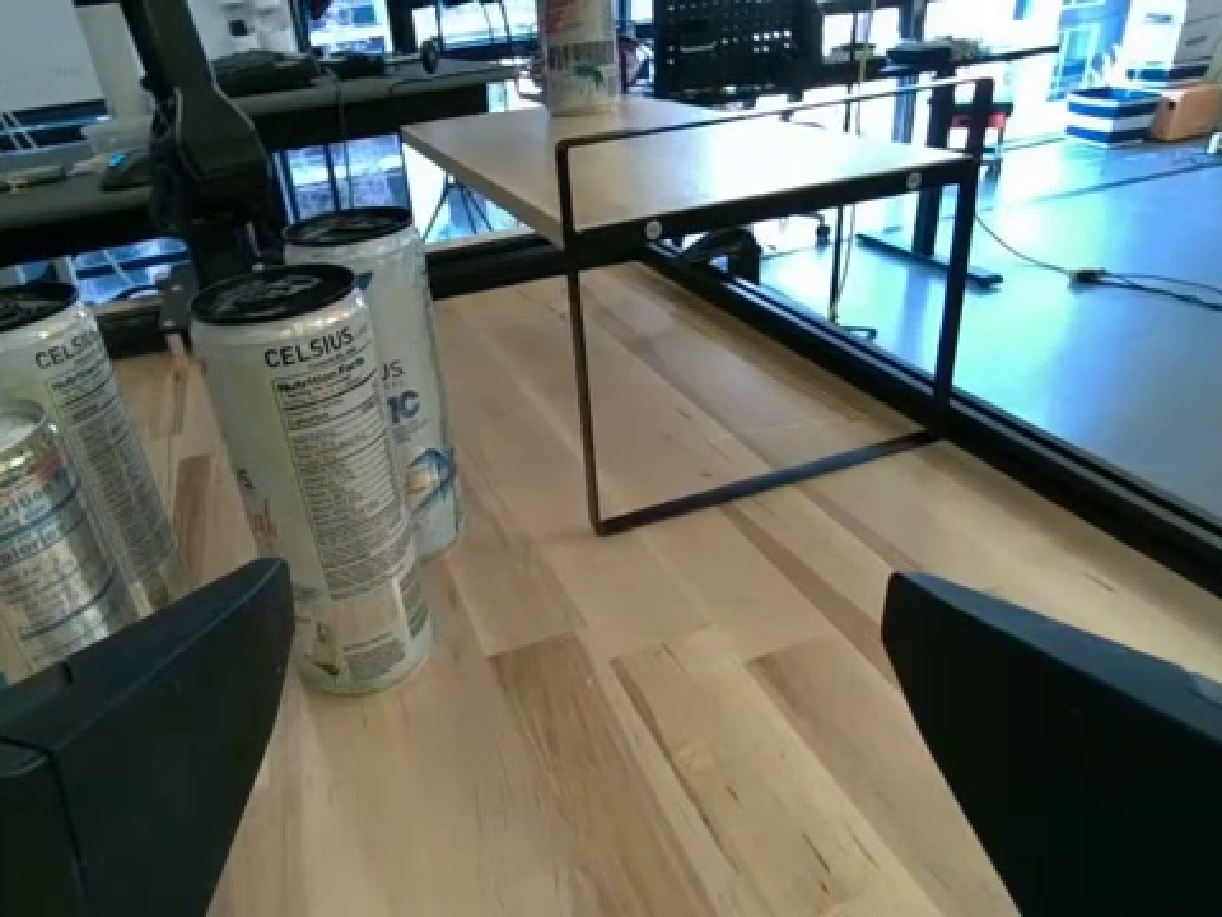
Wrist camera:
Verify: width of the can at (286, 345) > 3 cm? Answer yes or no.
Answer:
Yes.
How far is the can at (286, 345) from me, looking through this camera?
Answer:
25 cm.
Longest visible extent of the can at (286, 345)?
Answer:
16 cm.
